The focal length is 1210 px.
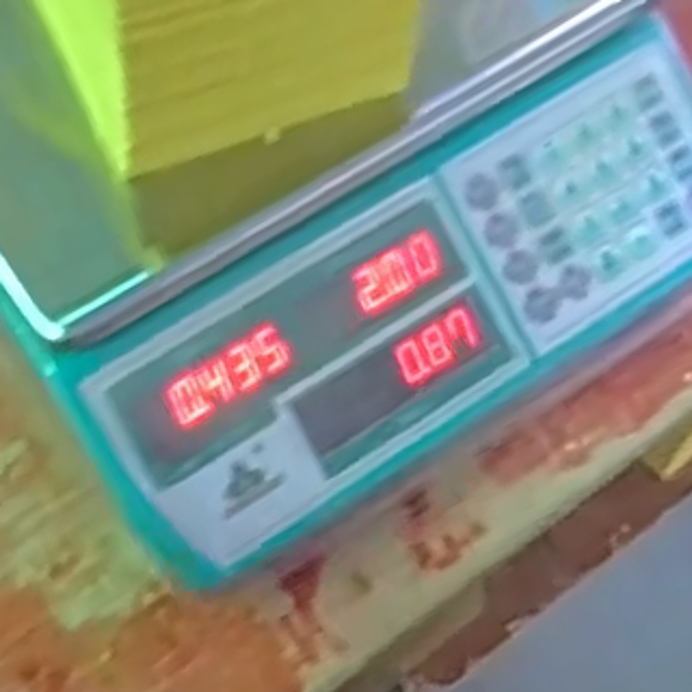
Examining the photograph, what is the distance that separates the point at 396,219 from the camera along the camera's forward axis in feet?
1.564

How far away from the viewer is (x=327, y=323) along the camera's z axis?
1.531 ft

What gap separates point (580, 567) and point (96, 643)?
65.4cm

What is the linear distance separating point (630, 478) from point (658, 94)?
0.611m

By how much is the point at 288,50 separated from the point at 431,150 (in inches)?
3.04

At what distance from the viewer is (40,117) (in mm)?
485

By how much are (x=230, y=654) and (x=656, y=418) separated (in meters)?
0.203

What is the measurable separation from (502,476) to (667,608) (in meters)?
1.005

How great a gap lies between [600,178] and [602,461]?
117 mm

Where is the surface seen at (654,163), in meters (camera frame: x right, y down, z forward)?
(0.127, -0.077, 0.521)

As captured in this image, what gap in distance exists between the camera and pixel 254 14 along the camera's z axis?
41.2cm

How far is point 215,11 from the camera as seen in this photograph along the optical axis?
403mm

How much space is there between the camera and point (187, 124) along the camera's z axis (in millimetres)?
429

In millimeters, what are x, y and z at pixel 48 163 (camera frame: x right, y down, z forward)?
(-123, -76, 485)

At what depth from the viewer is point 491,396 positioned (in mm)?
493

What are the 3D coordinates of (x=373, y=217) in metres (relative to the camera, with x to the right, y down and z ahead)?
(0.010, -0.050, 0.474)

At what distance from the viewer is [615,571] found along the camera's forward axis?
1.448 meters

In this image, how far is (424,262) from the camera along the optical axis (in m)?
0.481
